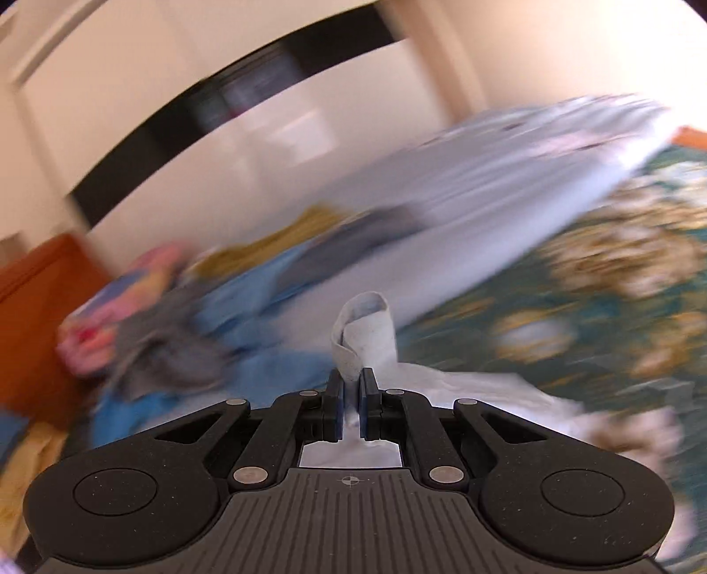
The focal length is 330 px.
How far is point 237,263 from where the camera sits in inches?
31.74

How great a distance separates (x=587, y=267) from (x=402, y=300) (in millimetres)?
247

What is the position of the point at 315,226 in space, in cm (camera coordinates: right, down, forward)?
(-8.7, -19.0, 80.1)

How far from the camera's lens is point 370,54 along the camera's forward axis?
1364mm

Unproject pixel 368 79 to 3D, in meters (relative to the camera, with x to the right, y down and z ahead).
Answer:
(0.091, -1.160, 1.433)

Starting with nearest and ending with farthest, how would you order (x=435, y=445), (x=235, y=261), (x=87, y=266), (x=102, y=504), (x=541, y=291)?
(x=102, y=504) → (x=435, y=445) → (x=541, y=291) → (x=235, y=261) → (x=87, y=266)

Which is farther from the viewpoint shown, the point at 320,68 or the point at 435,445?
the point at 320,68

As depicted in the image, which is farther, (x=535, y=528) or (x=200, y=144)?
(x=200, y=144)

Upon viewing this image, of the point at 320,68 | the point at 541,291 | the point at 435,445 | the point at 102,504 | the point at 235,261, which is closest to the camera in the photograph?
the point at 102,504

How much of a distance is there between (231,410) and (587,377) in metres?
0.290

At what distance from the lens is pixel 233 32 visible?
3.866 ft

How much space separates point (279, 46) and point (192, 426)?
1816 mm

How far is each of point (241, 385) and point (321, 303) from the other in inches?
6.76

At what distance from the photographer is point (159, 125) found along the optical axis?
1.329 metres

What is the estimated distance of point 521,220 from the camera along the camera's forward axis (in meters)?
0.409

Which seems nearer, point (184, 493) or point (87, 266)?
point (184, 493)

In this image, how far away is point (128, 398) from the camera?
1.267 feet

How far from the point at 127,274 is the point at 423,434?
145.3 centimetres

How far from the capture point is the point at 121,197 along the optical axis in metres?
1.443

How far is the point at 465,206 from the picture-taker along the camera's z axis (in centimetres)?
51.1

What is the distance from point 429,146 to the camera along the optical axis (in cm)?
110.6

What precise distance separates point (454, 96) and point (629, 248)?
9.850ft

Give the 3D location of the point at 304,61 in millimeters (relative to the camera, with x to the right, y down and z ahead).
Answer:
(-233, -1224, 1337)
